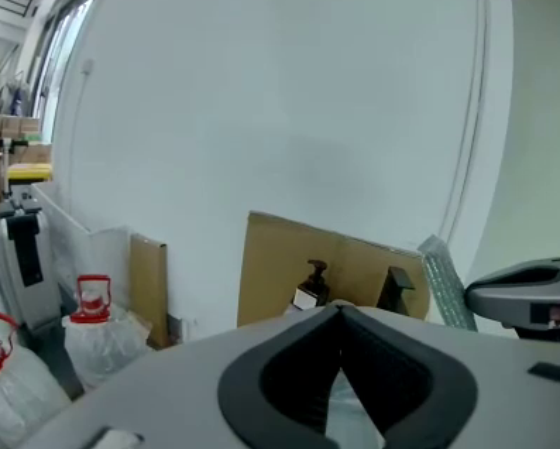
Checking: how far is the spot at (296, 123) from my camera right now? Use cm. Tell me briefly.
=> About 58.3 cm.
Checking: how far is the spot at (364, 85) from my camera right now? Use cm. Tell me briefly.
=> About 49.5 cm.
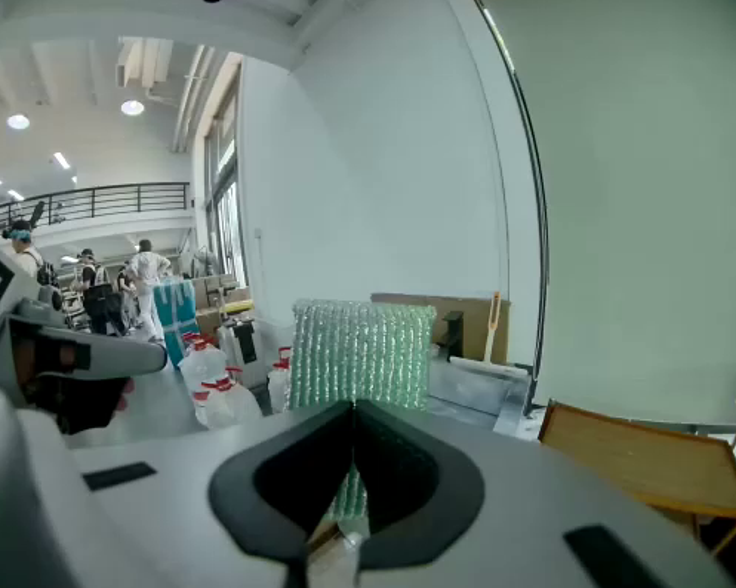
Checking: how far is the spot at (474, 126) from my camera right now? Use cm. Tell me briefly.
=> About 64.5 cm.
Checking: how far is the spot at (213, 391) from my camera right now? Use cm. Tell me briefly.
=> About 83.7 cm.
